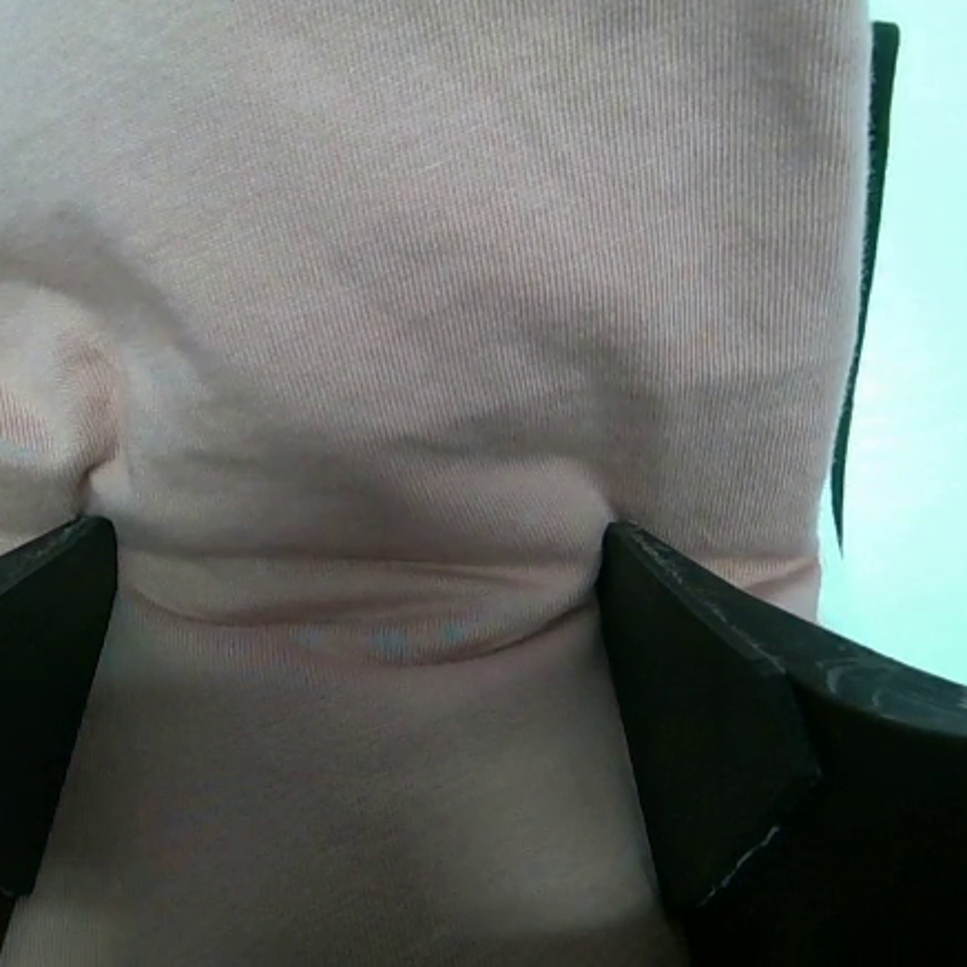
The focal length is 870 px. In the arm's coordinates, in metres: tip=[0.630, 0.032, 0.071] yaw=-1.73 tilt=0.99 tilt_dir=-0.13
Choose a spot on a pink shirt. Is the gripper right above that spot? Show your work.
Pink shirt: at (355, 237)
Where the gripper would land: (350, 542)
Error right in the image ≈ 0.003 m
Error up in the image ≈ 0.047 m
Image right, in the arm's axes = (cos(yaw), sin(yaw)) = (cos(-1.73), sin(-1.73)) = (-0.159, -0.987)
Image up, in the arm's axes = (-sin(yaw), cos(yaw)) = (0.987, -0.159)
Move = error right * image right + error up * image up = 0.003 * (-0.159, -0.987) + 0.047 * (0.987, -0.159) = (0.046, -0.010) m
Target = tip + move = (0.630, 0.032) + (0.046, -0.010) = (0.676, 0.022) m
Distance to move = sqrt(0.046^2 + (-0.010)^2) = 0.047 m
Lined up (within 0.02 m)? 0.047 >= 0.02, so no
